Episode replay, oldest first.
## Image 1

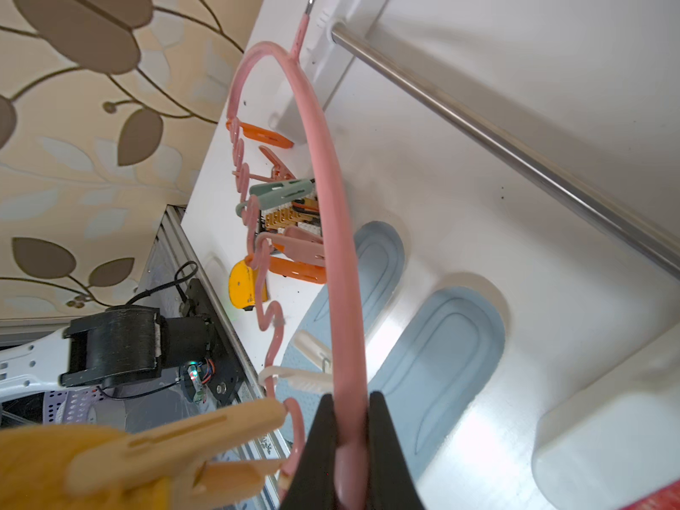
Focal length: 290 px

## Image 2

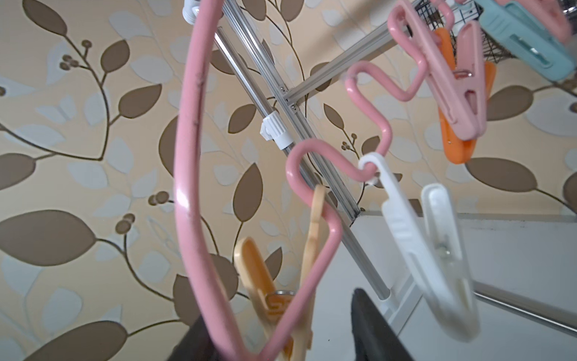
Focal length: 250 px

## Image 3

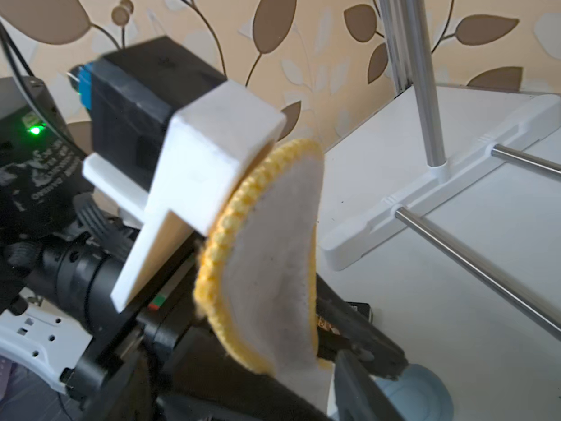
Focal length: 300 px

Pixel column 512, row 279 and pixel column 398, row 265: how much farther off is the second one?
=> 6.2 cm
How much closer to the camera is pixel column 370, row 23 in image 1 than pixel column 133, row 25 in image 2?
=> 26.3 cm
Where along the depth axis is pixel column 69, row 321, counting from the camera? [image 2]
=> 49.0 cm
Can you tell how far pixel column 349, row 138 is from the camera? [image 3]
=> 68.6 cm
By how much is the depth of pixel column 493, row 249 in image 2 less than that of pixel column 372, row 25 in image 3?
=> 25.1 cm
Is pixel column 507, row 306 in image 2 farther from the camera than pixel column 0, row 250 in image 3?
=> yes
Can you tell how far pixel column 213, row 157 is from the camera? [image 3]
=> 7.3 cm
